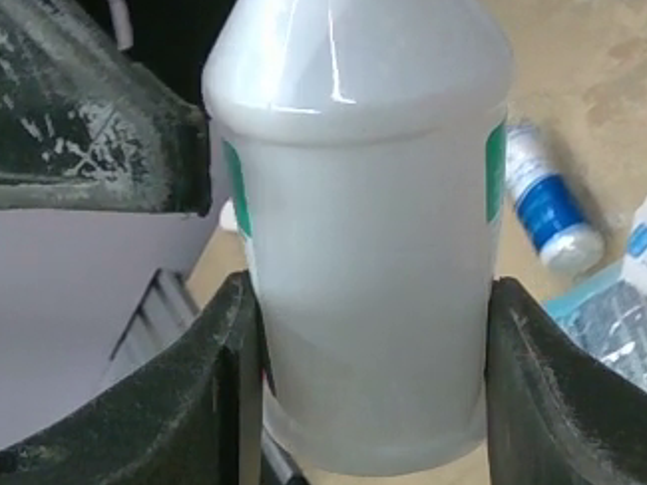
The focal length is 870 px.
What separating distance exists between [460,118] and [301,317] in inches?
1.45

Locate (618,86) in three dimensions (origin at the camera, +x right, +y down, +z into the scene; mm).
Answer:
(159, -84, 453)

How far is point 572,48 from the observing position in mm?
482

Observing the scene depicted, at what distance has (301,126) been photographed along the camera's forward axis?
0.359 ft

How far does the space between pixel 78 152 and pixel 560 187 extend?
0.354 metres

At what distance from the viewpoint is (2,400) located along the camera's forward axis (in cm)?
76.7

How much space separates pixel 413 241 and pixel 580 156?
0.371 metres

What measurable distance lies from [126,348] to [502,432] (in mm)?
701

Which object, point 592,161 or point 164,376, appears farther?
point 592,161

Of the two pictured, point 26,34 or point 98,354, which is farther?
point 98,354

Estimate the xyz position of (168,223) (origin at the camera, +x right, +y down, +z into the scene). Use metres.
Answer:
(-0.132, -0.017, 0.754)

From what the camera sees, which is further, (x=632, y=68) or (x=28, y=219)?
(x=28, y=219)

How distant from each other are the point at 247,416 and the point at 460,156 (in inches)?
1.71

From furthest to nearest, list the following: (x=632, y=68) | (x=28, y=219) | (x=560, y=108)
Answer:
(x=28, y=219), (x=560, y=108), (x=632, y=68)

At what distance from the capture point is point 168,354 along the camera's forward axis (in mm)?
109

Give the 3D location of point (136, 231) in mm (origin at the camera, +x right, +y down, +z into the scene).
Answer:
(-156, -10, 743)

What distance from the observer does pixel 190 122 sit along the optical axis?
115 mm

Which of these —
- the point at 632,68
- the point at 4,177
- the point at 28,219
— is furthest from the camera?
the point at 28,219

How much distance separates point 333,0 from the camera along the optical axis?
0.350 ft

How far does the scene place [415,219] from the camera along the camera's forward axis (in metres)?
0.116

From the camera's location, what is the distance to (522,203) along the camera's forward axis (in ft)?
1.460

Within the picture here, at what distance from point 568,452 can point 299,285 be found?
0.183 feet

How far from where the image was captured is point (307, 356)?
0.421 feet
